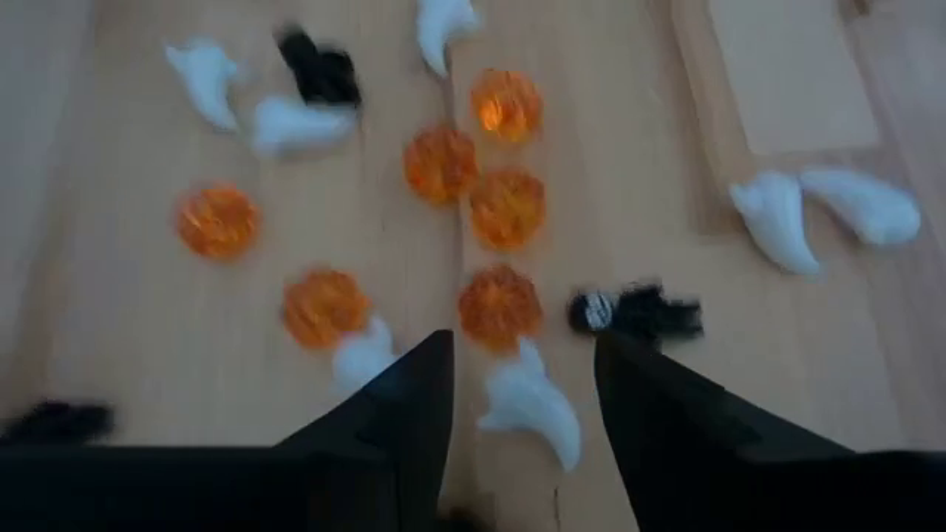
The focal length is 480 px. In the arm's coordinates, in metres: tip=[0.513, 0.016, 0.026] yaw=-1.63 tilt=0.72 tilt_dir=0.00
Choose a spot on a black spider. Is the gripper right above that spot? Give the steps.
Black spider: pixel (320, 64)
Spot straight below the gripper: (519, 364)
Gap right in the picture ≈ -0.064 m
Gap up in the picture ≈ 0.098 m
Picture right, in the arm's axes = (cos(yaw), sin(yaw)) = (cos(-1.63), sin(-1.63)) = (-0.059, -0.998)
Picture up, in the arm's axes = (-sin(yaw), cos(yaw)) = (0.998, -0.059)
Move = gap right × picture right + gap up × picture up = -0.064 × (-0.059, -0.998) + 0.098 × (0.998, -0.059) = (0.102, 0.058) m
Target = tip + move = (0.513, 0.016) + (0.102, 0.058) = (0.615, 0.074) m
Length of the move = √(0.102² + 0.058²) = 0.117 m
Lined up (within 0.02 m)? 0.117 ≥ 0.02, so no
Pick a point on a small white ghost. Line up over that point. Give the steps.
Small white ghost: pixel (529, 405)
Spot straight below the gripper: (519, 364)
Gap right in the picture ≈ 0.002 m
Gap up in the picture ≈ -0.011 m
Picture right, in the arm's axes = (cos(yaw), sin(yaw)) = (cos(-1.63), sin(-1.63)) = (-0.059, -0.998)
Picture up, in the arm's axes = (-sin(yaw), cos(yaw)) = (0.998, -0.059)
Move = gap right × picture right + gap up × picture up = 0.002 × (-0.059, -0.998) + (-0.011) × (0.998, -0.059) = (-0.011, -0.001) m
Target = tip + move = (0.513, 0.016) + (-0.011, -0.001) = (0.502, 0.015) m
Length of the move = √((-0.011)² + (-0.001)²) = 0.011 m
Lined up before the move (within 0.02 m)? 0.011 < 0.02, so yes
